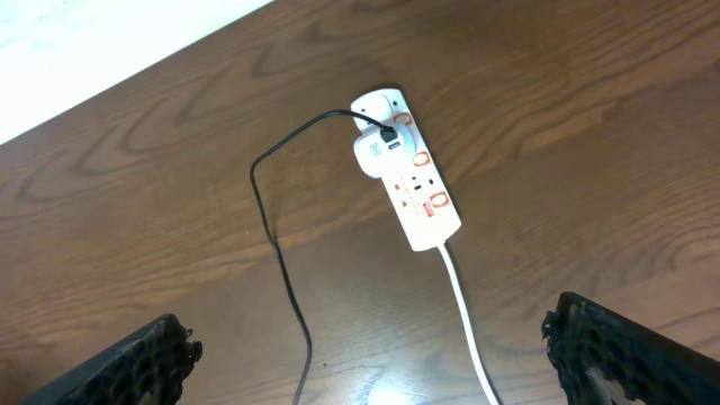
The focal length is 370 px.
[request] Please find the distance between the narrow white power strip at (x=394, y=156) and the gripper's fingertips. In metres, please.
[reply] 0.336
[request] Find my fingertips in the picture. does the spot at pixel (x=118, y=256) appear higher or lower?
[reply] higher
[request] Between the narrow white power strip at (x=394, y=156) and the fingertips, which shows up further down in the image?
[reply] the fingertips
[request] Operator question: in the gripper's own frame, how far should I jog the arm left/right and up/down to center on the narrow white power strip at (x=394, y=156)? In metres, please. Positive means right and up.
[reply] 0.041, -0.057
